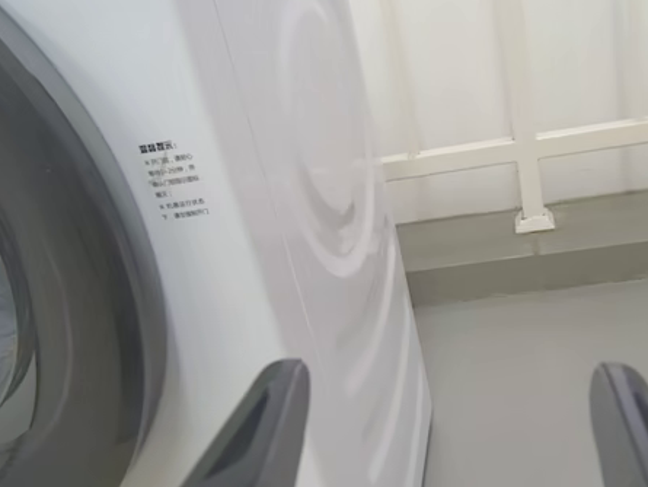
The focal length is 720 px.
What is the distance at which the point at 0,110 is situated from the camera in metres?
0.406

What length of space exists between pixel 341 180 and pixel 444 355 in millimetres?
542

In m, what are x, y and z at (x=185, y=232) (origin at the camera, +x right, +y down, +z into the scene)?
(-0.082, -0.005, 0.447)

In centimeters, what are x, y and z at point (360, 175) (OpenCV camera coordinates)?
(3.7, -6.8, 74.3)

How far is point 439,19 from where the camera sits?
1.298 meters

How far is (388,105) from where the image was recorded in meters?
1.347

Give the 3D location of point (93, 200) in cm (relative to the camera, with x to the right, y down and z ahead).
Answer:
(-12.5, -2.2, 42.0)

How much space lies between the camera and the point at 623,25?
4.032 feet

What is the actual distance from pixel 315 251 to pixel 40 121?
0.217 meters

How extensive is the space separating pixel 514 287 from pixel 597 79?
0.405 meters

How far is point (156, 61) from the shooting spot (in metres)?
0.413

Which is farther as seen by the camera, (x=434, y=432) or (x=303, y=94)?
(x=434, y=432)

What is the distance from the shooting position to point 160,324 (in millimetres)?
459

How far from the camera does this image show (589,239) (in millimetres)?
1229

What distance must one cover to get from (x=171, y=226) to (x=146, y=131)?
5.6cm

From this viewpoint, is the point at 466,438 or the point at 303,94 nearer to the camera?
the point at 303,94

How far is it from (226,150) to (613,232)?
3.219 ft

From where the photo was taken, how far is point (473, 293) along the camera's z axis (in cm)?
128.1

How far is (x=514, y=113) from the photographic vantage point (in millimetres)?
1268

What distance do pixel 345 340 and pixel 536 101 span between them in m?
0.876
